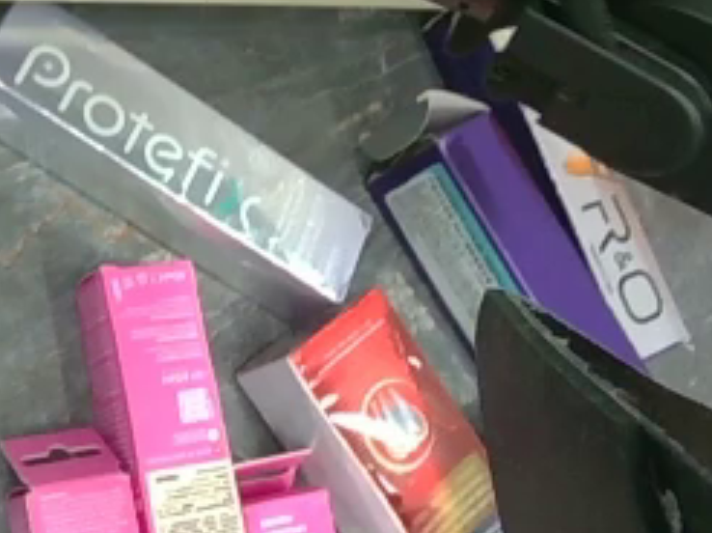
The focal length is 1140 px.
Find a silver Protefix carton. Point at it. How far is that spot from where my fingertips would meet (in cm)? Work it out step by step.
Where the fingertips would meet: at (200, 325), depth ≈ 14.9 cm
Silver Protefix carton: at (154, 157), depth ≈ 42.8 cm
Ahead = object depth − fingertip depth = 42.8 − 14.9 = 27.9 cm
Right of the fingertips ≈ -2.0 cm
Down from the fingertips ≈ -2.8 cm
Distance = √(ahead² + right² + down²) = √(27.9² + (-2.0)² + (-2.8)²) = 28.1 cm
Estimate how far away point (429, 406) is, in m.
0.447
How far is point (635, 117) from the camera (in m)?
0.281
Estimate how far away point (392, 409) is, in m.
0.439
